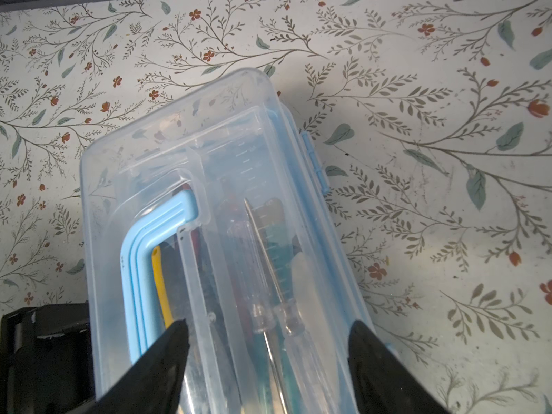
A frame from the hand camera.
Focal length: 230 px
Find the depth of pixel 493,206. ~210 mm
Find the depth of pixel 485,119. ~225 mm
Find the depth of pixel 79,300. ~273 mm
